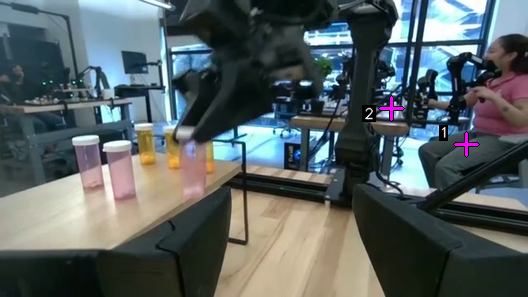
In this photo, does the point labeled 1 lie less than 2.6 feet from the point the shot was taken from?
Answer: No
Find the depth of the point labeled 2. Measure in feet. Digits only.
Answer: 7.2
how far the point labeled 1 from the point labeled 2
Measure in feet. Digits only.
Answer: 2.0
